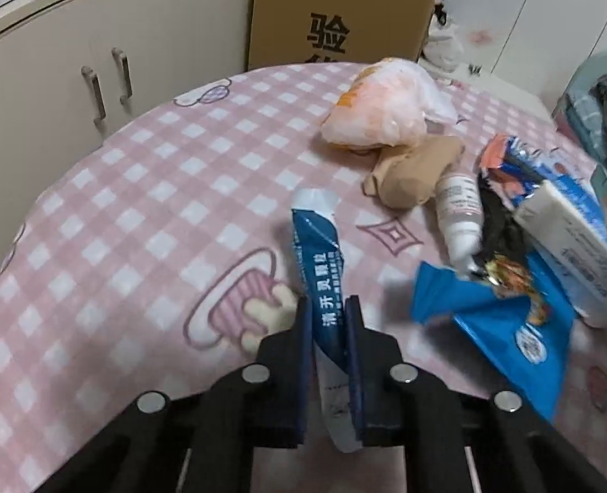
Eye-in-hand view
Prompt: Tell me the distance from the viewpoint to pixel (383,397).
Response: 71mm

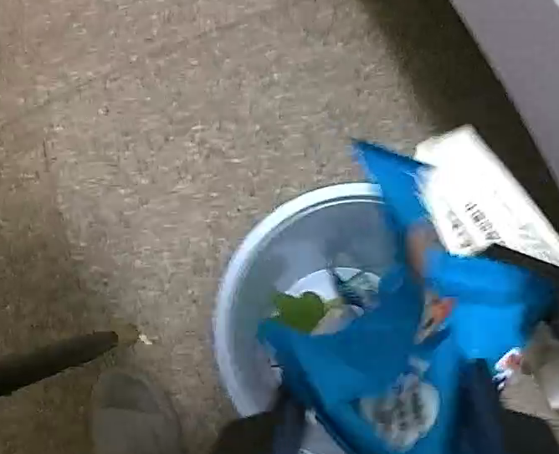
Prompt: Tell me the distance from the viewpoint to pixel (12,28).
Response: 792mm

